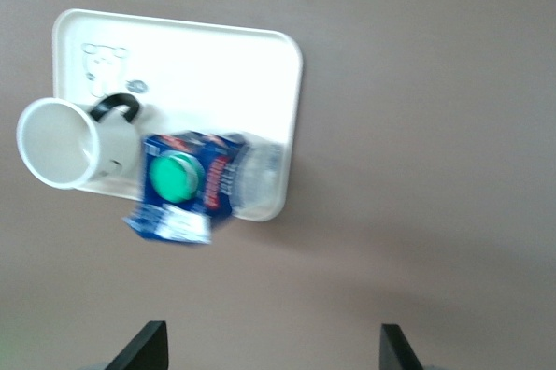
Move the green cap at 175,174, not the camera: which way, horizontally, gets it centred in the image?
Answer: Right.
In the wrist camera image, does the cup need to be moved right or left to be at the tray at 200,78?
Answer: Right.
Vertical direction only, in the image: which way is the green cap at 175,174 from the tray at 200,78, up or down?
Answer: Down.
i need to know: does the tray at 200,78 go farther from the camera or closer to the camera when it's moved to the green cap at 175,174?
Answer: Closer.
